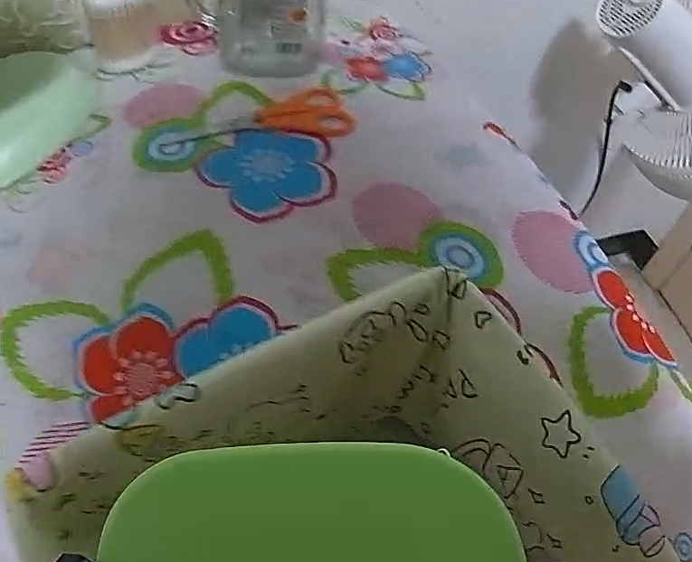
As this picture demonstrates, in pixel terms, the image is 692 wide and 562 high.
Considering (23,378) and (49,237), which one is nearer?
(23,378)

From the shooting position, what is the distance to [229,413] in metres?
0.151

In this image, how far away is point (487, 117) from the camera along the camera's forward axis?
0.398 m

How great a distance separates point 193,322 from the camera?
26.7 centimetres

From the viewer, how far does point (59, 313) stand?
0.867 ft

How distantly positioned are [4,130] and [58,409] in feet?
0.725

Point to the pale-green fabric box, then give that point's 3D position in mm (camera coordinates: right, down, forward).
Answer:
[567, 428], at (64, 40, 146)

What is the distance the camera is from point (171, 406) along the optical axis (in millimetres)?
139

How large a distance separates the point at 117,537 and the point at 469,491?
7.4 centimetres

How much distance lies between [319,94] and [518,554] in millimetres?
354

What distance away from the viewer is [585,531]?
0.474 feet

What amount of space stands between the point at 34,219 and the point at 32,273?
44mm

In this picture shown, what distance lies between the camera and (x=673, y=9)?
0.463m

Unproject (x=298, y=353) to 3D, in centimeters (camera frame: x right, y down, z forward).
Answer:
(-1.3, 2.0, 15.4)

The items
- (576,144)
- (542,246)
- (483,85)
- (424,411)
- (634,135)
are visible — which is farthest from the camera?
(576,144)

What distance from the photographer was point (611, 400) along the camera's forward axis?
10.43 inches

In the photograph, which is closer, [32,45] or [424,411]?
[424,411]

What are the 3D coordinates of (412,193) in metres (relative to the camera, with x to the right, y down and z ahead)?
(0.041, -0.054, 0.336)
